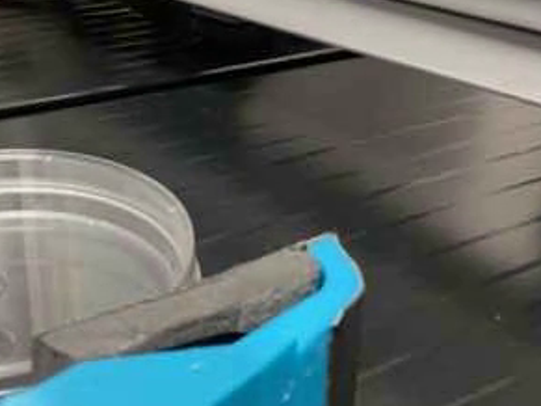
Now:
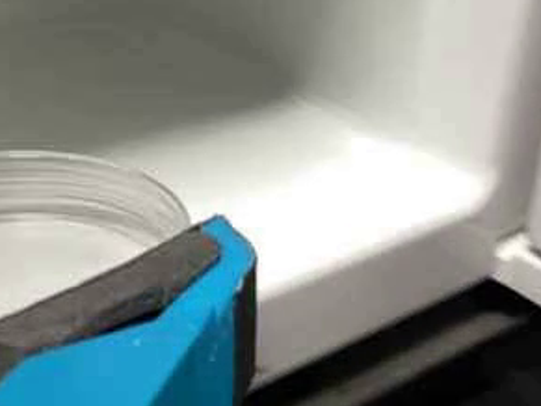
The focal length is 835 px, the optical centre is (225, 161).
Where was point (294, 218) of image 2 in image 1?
out of view
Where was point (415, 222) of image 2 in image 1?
out of view
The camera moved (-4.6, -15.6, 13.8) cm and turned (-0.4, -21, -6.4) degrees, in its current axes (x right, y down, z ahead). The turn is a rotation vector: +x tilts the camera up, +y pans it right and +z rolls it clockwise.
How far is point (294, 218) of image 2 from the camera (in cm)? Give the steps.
Same point in image 1: out of view, so can't triangulate
Depth ≈ 26.4 cm
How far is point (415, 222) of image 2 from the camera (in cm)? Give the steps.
Same point in image 1: out of view, so can't triangulate
Depth ≈ 26.2 cm
